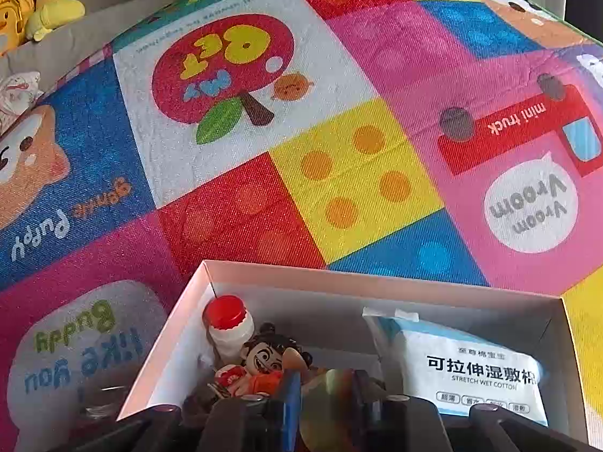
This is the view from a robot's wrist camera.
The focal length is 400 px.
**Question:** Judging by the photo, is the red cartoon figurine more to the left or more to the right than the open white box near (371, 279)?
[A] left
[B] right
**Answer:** A

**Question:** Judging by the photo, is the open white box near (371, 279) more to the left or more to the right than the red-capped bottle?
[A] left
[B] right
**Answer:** B

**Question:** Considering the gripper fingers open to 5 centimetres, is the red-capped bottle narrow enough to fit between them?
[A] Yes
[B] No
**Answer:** A

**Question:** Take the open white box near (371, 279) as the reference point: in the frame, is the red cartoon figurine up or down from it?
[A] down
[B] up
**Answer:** A

